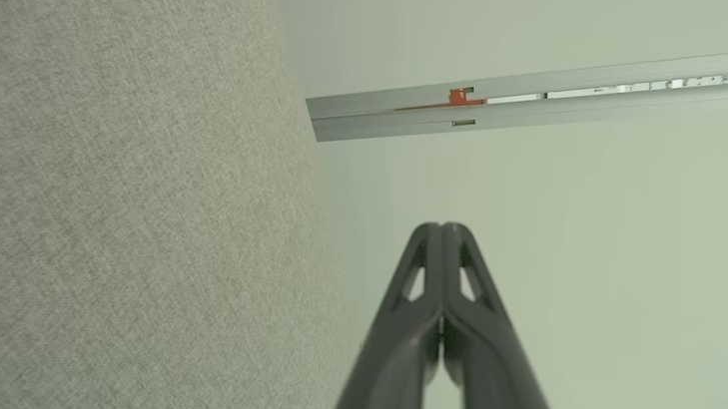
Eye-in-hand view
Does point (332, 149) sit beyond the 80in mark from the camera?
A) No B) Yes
A
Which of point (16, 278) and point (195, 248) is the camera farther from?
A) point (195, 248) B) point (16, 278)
A
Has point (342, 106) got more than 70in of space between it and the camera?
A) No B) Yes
A
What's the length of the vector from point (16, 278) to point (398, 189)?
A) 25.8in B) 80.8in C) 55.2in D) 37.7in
A
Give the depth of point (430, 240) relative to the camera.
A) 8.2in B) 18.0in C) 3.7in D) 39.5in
C
